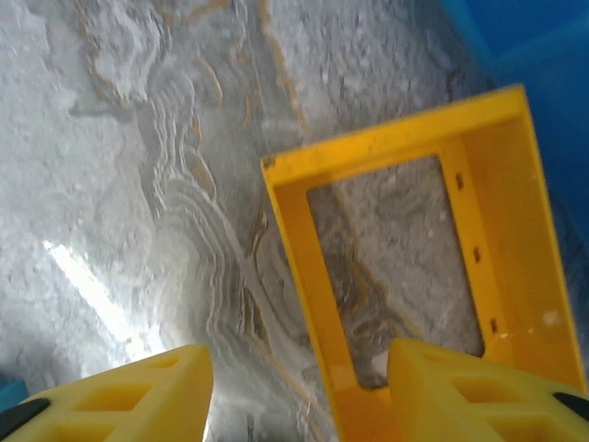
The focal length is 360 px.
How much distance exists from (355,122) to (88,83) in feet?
0.27

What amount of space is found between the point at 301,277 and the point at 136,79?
3.13 inches

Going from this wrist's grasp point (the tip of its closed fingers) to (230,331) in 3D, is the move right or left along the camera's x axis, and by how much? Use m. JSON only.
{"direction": "left", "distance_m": 0.022}

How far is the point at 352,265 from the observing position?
0.12 m

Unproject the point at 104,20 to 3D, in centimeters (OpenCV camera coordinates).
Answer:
(-5.8, -6.0, 10.7)

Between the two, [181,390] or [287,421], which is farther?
[287,421]

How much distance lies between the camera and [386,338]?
12.0cm

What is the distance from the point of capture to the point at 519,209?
0.322ft

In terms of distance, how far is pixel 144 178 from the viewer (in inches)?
4.38

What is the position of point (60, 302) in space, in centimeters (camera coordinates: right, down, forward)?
(-7.4, 2.6, 11.2)

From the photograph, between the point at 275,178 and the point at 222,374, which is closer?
the point at 275,178

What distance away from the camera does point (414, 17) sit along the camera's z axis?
0.370 feet

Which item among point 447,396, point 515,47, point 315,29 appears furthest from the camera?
point 315,29

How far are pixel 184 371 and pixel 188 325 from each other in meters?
0.04

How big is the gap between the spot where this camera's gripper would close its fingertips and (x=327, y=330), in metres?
0.03

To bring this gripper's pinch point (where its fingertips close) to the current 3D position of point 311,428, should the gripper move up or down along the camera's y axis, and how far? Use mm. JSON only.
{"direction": "down", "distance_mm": 35}

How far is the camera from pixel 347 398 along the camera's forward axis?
0.12 meters

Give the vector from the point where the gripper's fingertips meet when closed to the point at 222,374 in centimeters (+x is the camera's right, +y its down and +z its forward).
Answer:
(-2.5, 1.5, 2.4)

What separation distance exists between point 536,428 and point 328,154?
0.06m

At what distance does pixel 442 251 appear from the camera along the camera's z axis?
0.391ft

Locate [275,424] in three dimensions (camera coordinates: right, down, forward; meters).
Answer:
(-0.007, 0.068, 0.120)

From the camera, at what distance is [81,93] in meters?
0.11

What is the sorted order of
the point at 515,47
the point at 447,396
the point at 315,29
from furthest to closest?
the point at 315,29, the point at 515,47, the point at 447,396

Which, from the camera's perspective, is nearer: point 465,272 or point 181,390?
point 181,390

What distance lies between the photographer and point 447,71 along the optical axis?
115mm

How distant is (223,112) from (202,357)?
0.07 metres
